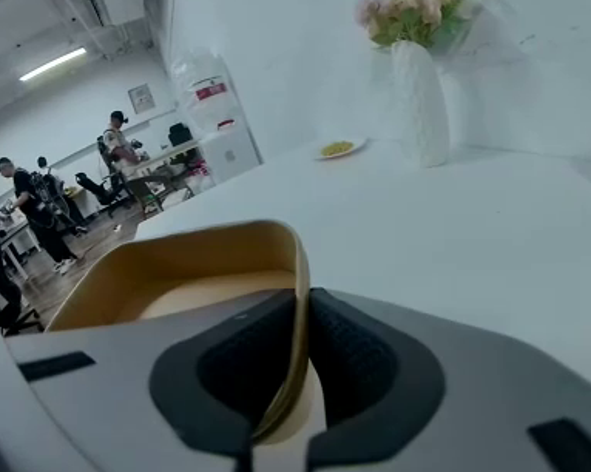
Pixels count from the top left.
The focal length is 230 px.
more remote of the tray seen at (179, 259) and the spot at (455, 87):
the spot at (455, 87)
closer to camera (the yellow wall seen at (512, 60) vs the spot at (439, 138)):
yellow wall not visible
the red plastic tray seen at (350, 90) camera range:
no red plastic tray in view
